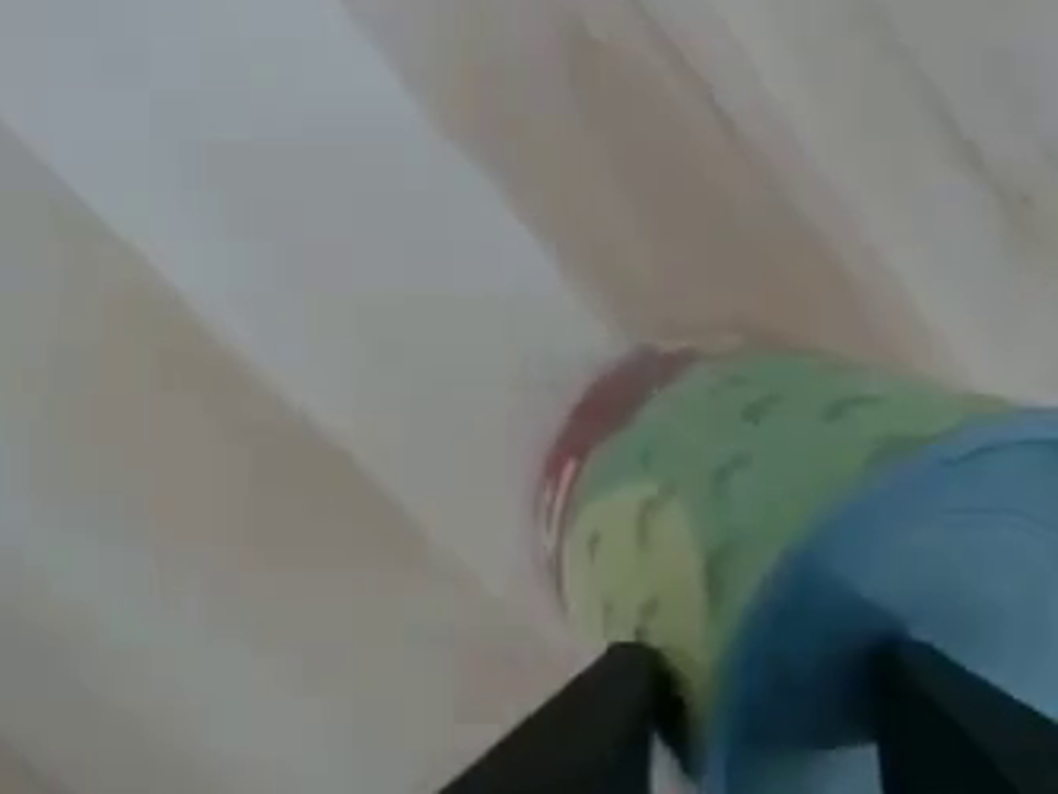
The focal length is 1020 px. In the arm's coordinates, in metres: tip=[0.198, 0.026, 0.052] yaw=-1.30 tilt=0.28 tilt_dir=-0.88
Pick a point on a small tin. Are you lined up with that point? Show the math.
Small tin: pixel (913, 620)
Where the gripper would land: (768, 685)
Error right in the image ≈ 0.012 m
Error up in the image ≈ 0.009 m
Image right, in the arm's axes = (cos(yaw), sin(yaw)) = (cos(-1.30), sin(-1.30)) = (0.267, -0.964)
Image up, in the arm's axes = (-sin(yaw), cos(yaw)) = (0.964, 0.267)
Move = error right × image right + error up × image up = 0.012 × (0.267, -0.964) + 0.009 × (0.964, 0.267) = (0.012, -0.009) m
Goal = tip + move = (0.198, 0.026) + (0.012, -0.009) = (0.210, 0.017) m
Length of the move = √(0.012² + (-0.009)²) = 0.015 m
Lined up (within 0.02 m)? 0.015 < 0.02, so yes
